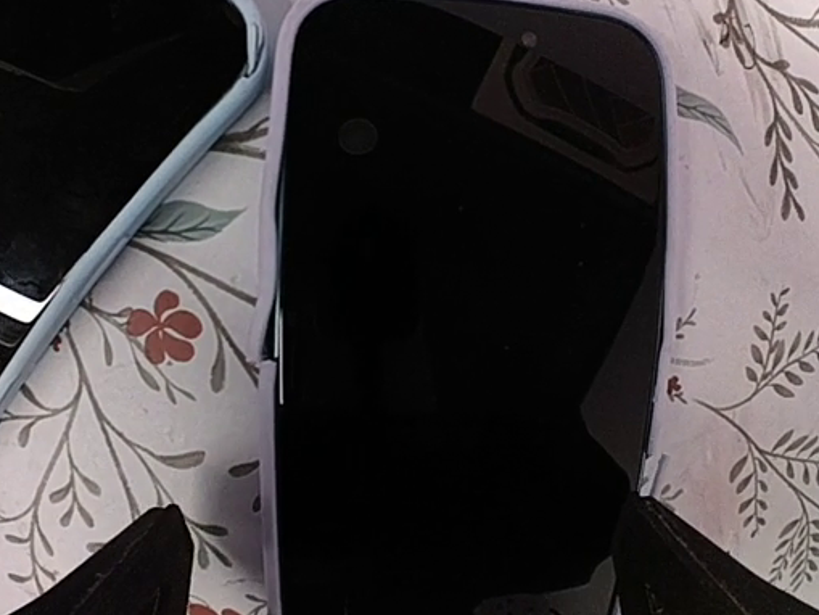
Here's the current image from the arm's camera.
Question: left or right: which way does the lilac-cased phone at (464, 313) go to reach the light-blue case at (118, 224)? Format: JSON
Answer: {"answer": "left"}

Question: Left or right: which way does the light-blue case at (118, 224) travel to reach the lilac case at (267, 248) in this shot? Format: JSON
Answer: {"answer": "right"}

